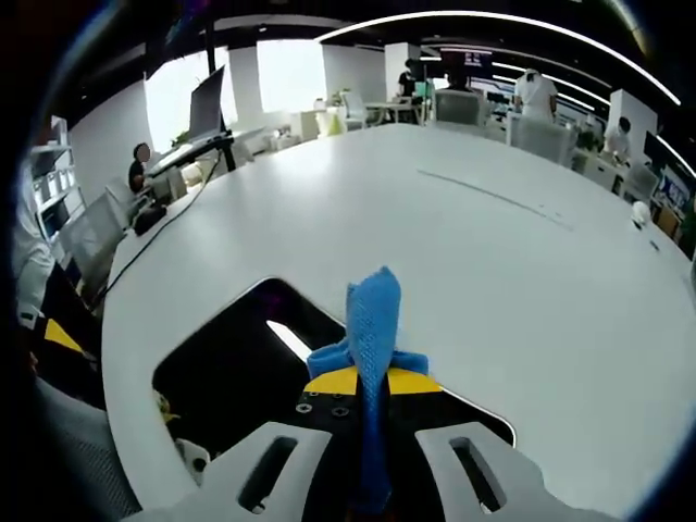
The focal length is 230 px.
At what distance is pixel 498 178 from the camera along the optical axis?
0.375m

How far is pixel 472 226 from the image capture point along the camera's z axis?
0.819 feet

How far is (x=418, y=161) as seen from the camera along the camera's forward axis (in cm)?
44.2

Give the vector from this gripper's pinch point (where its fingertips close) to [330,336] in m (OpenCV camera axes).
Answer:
(-0.032, -0.007, 0.024)

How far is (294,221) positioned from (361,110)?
11.295 feet

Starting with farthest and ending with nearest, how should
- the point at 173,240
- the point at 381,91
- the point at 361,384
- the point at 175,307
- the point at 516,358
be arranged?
the point at 381,91, the point at 173,240, the point at 175,307, the point at 516,358, the point at 361,384

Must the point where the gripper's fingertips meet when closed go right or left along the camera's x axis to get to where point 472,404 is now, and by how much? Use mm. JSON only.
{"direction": "right", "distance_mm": 54}

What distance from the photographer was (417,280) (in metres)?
0.193

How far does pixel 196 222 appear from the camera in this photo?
0.322m

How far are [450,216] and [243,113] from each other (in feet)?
15.820

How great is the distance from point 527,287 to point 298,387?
0.208m

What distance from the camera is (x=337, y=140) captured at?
0.666m

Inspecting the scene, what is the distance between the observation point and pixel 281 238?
25.4 cm

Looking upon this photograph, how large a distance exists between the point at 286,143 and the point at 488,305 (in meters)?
4.620

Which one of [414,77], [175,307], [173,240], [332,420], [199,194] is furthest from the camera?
[414,77]

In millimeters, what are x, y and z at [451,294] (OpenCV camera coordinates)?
(75, 22, 178)

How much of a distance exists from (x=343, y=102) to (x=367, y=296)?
4.040 metres

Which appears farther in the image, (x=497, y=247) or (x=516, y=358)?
(x=497, y=247)

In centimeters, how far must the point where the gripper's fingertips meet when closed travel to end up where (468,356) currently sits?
6.3

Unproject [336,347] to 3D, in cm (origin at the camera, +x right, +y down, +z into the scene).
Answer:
(-1.4, 4.6, 12.6)

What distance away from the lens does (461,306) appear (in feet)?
0.551

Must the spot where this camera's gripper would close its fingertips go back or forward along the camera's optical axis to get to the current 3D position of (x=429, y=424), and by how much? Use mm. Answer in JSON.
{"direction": "back", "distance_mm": 68}

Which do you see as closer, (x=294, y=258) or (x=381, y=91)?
(x=294, y=258)

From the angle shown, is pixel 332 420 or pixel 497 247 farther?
pixel 497 247

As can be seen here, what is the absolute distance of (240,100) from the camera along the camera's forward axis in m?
3.116

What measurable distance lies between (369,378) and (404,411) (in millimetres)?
28

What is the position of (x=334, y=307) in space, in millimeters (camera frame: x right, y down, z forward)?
(-20, 31, 177)
